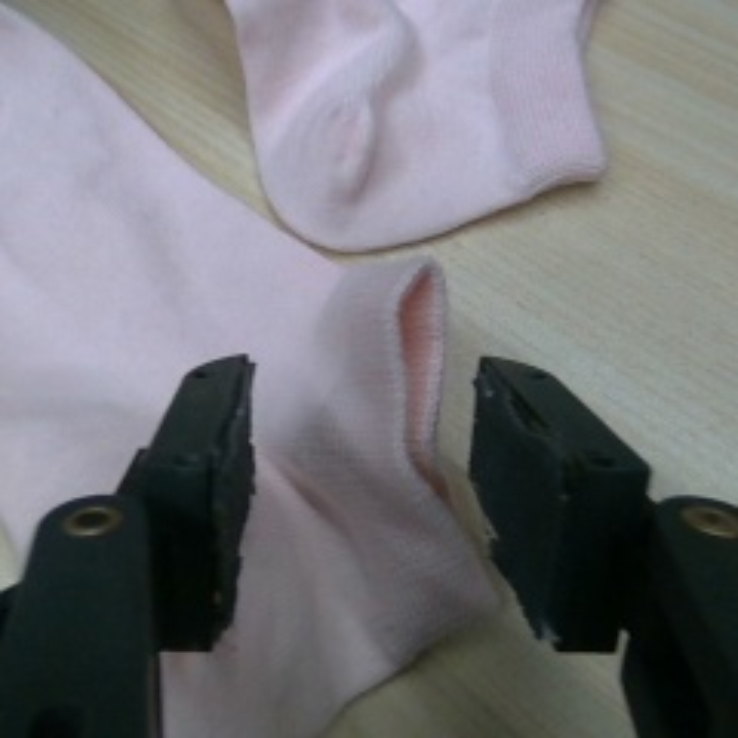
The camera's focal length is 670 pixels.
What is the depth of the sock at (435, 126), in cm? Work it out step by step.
True size ≈ 7.3 cm
Edge pixels: (253, 126), (595, 126)
Size in the image = 595 − 253 = 342 px
Distance = focal length × true size / size in the image = 670 × 7.3 / 342 = 14.3 cm
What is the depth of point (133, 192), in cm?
15.4
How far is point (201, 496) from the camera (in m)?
0.068
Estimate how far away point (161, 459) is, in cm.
6.9
